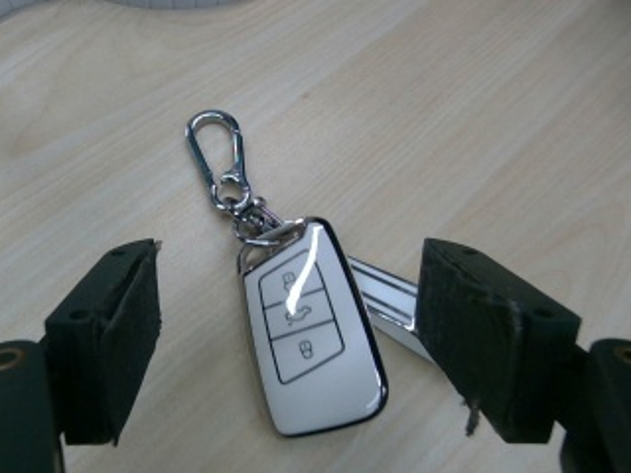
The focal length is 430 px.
Would the carabiner clip make it through a 3 cm-wide passage? yes
For this image, determine the depth of the carabiner clip. Answer in a sentence. Measured from the camera, the carabiner clip is 17.5 cm away.
What is the maximum extent of the white car key fob @ column 320, row 365? Answer in a sentence. Measured end to end, the white car key fob @ column 320, row 365 is approximately 5.7 cm.
Would the white car key fob @ column 320, row 365 make it through a 1.7 cm-wide passage? no
